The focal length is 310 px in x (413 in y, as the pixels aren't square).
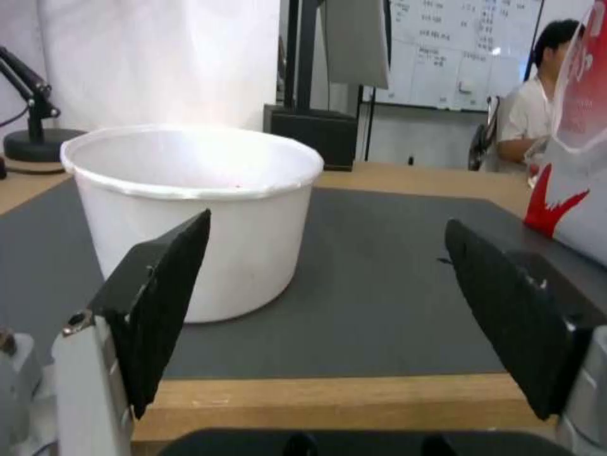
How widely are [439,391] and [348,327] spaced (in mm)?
82

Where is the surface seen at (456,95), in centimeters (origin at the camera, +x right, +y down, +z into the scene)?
(147.1, -96.3, 295.9)

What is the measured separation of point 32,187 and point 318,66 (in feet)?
8.93

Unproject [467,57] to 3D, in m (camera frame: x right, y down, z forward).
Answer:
(1.545, -1.215, 2.886)

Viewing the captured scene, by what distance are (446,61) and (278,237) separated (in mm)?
3173

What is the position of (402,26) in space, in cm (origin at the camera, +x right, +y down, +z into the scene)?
(87.9, -135.3, 273.5)

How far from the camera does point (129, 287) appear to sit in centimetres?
8.2

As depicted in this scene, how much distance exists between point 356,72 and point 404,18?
1.20 m

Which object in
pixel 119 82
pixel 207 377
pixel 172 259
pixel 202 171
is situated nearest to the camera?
pixel 172 259

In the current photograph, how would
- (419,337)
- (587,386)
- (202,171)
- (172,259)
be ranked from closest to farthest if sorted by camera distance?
1. (587,386)
2. (172,259)
3. (419,337)
4. (202,171)

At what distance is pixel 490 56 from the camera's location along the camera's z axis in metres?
2.90

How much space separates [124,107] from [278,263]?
2.298ft

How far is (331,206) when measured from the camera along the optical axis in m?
0.52

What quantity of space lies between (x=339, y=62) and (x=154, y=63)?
143.0 cm

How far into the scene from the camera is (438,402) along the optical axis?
227mm

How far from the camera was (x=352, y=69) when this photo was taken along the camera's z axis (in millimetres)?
1912

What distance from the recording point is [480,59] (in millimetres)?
2910

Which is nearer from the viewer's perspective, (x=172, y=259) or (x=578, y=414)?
(x=578, y=414)

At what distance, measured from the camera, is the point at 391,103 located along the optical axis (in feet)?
9.48

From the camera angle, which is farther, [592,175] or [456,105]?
[456,105]

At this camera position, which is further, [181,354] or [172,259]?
[181,354]

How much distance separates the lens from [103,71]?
0.74m

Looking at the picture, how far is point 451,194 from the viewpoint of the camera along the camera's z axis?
2.173 ft
